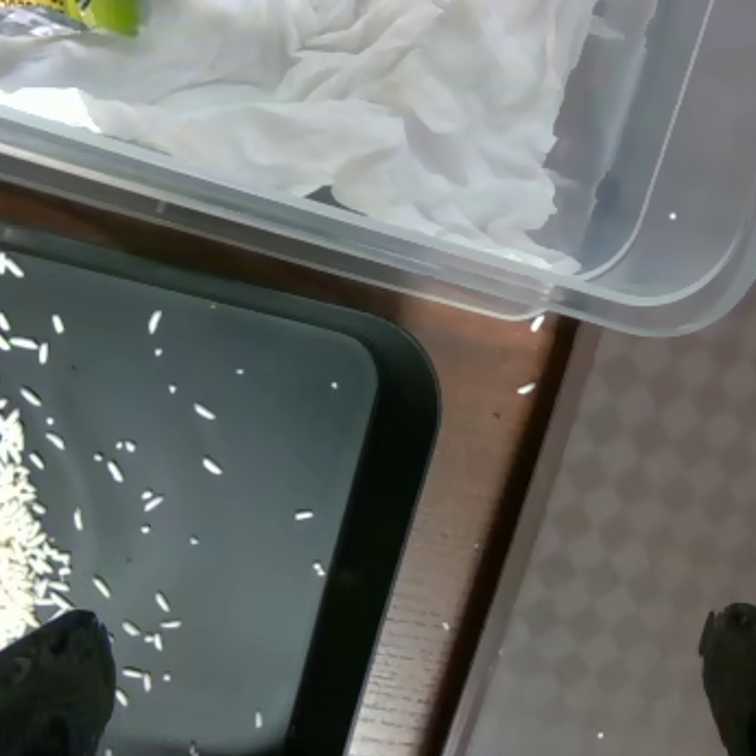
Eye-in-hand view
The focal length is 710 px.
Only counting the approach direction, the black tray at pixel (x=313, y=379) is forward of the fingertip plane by 5.0 inches.
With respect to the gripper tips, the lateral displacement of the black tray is 1.1 inches to the left.
